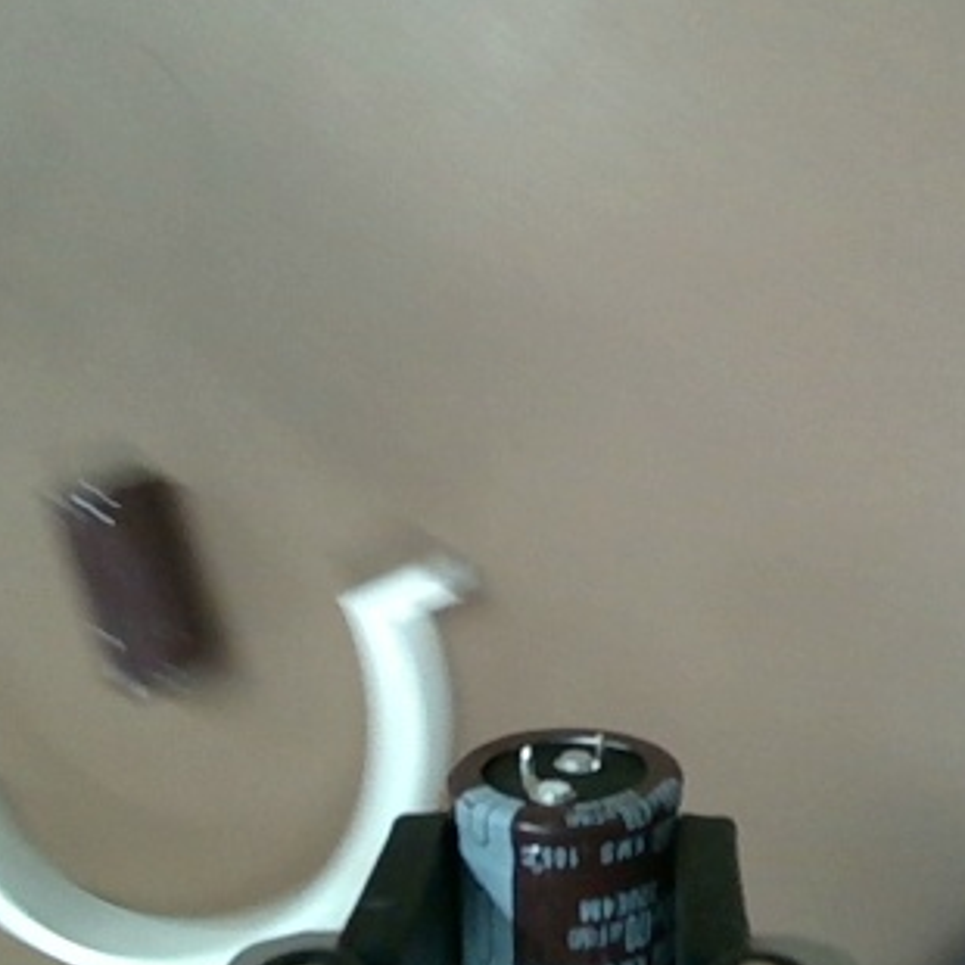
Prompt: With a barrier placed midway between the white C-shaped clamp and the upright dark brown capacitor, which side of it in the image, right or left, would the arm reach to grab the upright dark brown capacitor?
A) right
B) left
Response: A) right

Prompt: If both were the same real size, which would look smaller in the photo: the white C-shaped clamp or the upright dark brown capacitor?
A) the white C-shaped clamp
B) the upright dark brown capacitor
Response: A) the white C-shaped clamp

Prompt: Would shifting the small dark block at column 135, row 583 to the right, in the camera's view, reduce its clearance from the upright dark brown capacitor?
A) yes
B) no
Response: A) yes

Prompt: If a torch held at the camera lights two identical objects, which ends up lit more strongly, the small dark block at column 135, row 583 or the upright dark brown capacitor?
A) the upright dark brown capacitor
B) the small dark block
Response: A) the upright dark brown capacitor

